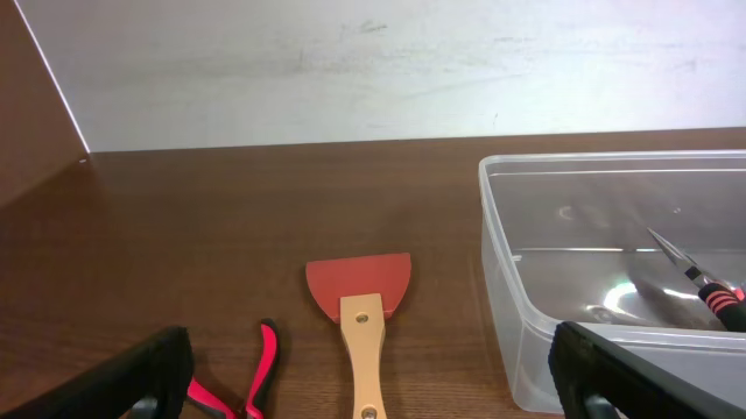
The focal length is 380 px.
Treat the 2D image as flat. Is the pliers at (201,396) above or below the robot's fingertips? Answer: The pliers at (201,396) appears below the robot's fingertips in the 2D image.
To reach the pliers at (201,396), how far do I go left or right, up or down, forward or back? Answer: 11.6 centimeters to the left, 15.2 centimeters down and 10.1 centimeters forward in the gripper frame.
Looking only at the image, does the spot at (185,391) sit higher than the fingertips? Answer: No.
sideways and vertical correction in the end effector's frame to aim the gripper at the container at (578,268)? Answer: In the gripper's frame, pointing the fingers straight at the container at (578,268) calls for a shift of 18.8 centimeters to the right and 12.7 centimeters down.
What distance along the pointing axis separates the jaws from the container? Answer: 21.6 centimeters along the approach axis.
